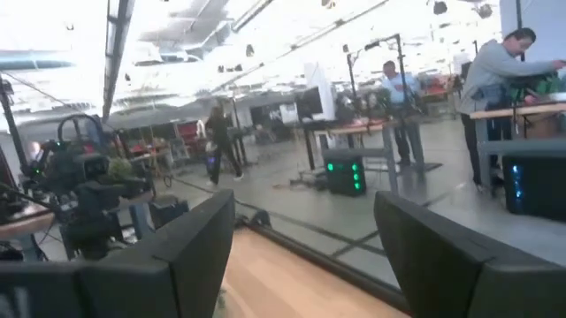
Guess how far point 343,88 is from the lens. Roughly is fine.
324 cm
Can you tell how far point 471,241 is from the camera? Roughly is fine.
6 cm
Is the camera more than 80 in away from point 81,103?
yes
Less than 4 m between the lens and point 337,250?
yes
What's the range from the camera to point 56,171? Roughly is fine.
59 cm
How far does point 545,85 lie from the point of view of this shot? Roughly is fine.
178 cm
